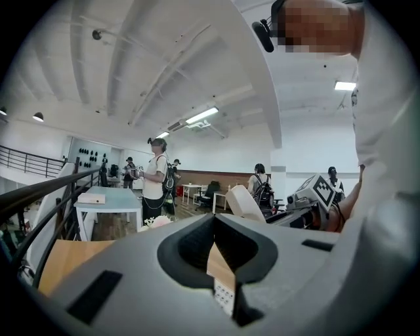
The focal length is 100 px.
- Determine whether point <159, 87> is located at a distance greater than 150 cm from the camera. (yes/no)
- Yes.
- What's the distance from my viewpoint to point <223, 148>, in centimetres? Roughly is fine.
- ~388 cm.
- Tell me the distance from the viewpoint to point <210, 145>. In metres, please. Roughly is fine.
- ~4.28 m.
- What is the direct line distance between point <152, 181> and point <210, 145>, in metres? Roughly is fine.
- ~3.38 m.
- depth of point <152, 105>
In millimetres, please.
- ~2995 mm.
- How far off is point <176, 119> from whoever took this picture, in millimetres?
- ~3883 mm.
